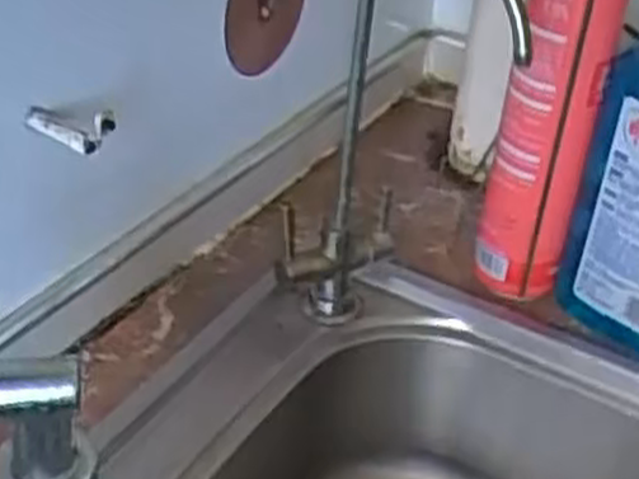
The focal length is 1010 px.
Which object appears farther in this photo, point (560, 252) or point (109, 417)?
point (560, 252)

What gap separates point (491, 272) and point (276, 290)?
0.524 feet

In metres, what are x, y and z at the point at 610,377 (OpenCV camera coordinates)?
(0.197, 0.094, 0.682)

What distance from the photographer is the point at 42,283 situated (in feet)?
2.00

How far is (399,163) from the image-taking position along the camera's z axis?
2.948 ft

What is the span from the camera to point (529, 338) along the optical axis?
0.70 m

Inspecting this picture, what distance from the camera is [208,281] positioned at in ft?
2.41

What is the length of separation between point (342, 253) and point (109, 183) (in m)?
0.17

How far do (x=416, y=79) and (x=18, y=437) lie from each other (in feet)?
2.19

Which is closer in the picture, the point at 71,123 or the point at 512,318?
the point at 71,123

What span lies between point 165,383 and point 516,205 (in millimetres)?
266

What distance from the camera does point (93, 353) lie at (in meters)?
0.66

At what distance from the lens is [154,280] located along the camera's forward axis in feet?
2.37

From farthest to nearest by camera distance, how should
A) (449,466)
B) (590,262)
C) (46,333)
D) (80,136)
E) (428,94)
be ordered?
(428,94), (449,466), (590,262), (46,333), (80,136)

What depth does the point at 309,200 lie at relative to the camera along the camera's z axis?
0.82 m

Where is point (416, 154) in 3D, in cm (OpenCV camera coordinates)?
(8.8, -7.7, 91.1)

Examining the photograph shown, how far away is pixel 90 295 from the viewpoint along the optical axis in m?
0.65

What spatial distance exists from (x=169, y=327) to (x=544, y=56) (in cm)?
30.6

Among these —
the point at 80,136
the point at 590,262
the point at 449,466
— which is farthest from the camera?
the point at 449,466

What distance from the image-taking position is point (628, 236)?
25.75 inches

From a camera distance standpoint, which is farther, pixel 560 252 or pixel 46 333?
pixel 560 252

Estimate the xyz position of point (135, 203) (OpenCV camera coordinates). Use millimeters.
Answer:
(-124, -24, 684)

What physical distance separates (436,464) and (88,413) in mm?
284
